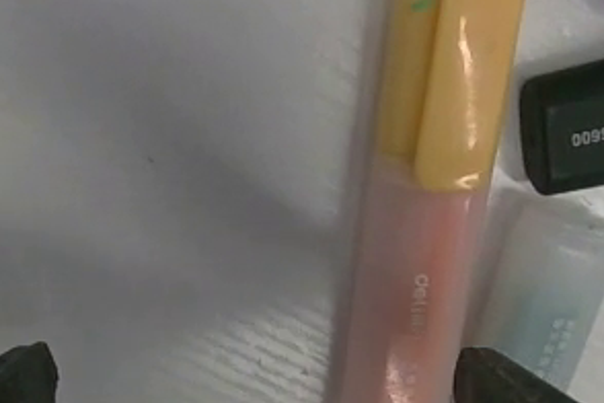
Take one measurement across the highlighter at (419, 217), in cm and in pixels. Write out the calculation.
True size: about 2.2 cm
Opposite edges: (363, 208), (478, 227)
Apparent size = sqrt((478 - 363)^2 + (227 - 208)^2) = 117 px
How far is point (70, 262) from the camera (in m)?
0.156
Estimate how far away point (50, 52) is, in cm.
14.2
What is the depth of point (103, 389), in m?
0.167
